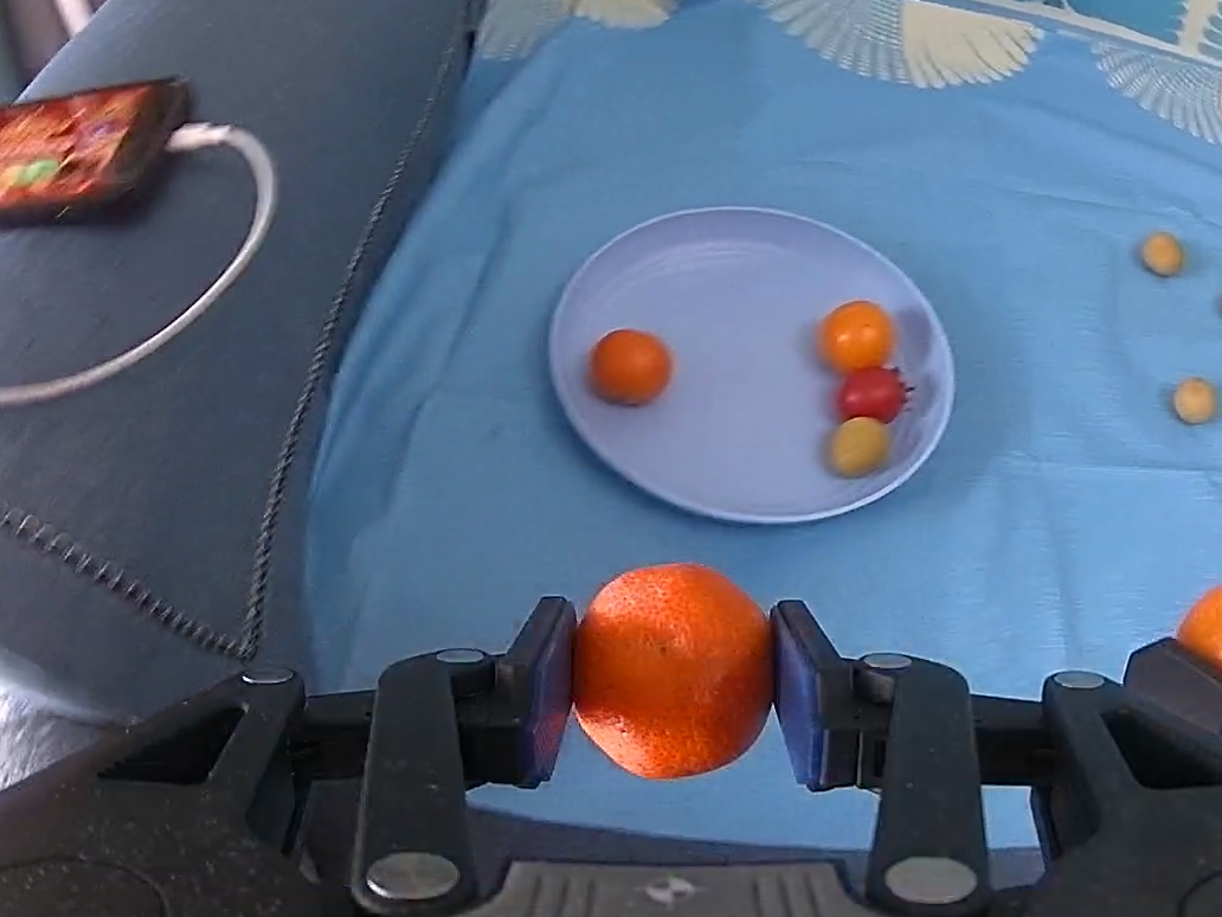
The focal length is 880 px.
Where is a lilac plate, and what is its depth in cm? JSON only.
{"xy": [656, 256], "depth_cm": 46.1}
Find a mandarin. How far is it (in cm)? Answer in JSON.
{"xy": [674, 671], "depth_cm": 13.0}
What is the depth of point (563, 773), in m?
0.316
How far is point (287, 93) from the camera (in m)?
0.359
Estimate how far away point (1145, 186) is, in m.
0.545
